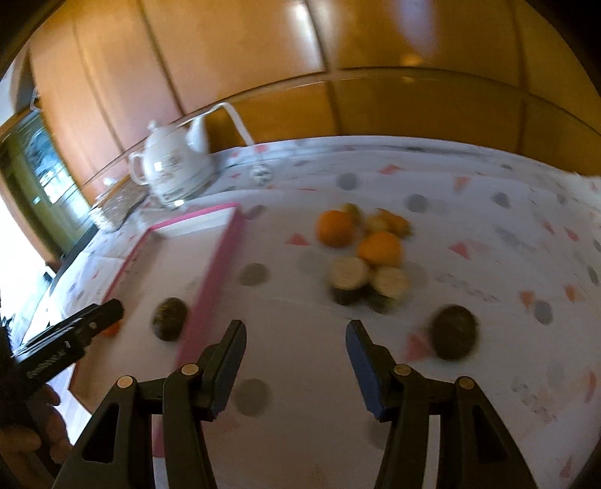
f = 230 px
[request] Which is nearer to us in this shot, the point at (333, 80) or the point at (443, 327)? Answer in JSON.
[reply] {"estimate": "point at (443, 327)"}
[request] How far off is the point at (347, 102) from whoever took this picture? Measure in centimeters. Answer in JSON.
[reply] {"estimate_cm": 35}
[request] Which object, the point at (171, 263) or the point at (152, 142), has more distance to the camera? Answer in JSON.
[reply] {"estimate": "point at (152, 142)"}
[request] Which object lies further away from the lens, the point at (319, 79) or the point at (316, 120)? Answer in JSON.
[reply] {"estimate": "point at (316, 120)"}
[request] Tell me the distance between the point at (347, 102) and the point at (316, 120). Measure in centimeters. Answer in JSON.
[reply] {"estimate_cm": 8}
